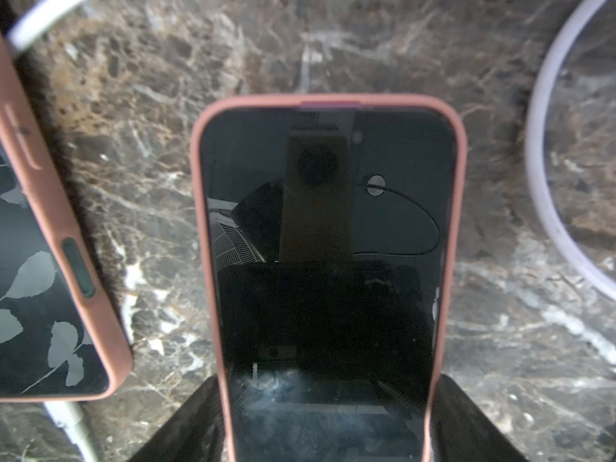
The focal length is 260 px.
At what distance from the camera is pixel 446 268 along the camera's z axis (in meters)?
0.083

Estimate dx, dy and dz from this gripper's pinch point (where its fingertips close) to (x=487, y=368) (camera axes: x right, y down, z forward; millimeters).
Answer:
(63, -3, 1)

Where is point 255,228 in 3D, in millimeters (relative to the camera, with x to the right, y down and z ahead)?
(-16, 0, 83)

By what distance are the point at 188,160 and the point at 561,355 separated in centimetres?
15.0

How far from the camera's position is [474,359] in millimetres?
94

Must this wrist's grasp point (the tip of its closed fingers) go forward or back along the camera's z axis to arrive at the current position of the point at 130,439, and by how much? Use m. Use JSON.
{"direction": "forward", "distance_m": 0.036}

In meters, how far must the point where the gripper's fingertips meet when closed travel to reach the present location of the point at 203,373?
0.055

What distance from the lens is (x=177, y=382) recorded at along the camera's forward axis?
0.382 feet

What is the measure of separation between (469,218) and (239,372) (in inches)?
3.60

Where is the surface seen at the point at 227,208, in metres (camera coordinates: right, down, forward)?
(-0.025, -0.006, 0.083)

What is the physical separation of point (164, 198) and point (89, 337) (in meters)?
0.059

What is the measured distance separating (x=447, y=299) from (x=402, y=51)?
0.074 m

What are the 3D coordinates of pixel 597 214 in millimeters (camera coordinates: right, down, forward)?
(92, -5, 77)

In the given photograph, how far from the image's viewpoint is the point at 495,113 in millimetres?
74

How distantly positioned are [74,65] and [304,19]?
0.074 meters

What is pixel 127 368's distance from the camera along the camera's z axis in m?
0.111

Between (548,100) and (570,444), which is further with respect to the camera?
(570,444)

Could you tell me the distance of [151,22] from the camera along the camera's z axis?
0.082 metres

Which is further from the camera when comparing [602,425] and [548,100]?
[602,425]

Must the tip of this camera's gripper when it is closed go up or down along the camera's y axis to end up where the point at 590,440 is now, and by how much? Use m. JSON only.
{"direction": "down", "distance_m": 0.028}

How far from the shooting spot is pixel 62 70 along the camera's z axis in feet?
0.292

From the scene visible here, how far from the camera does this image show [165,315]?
10.8 centimetres

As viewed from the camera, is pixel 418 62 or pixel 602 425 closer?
pixel 418 62

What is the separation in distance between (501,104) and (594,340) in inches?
3.42

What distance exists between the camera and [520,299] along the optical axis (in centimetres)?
8.6
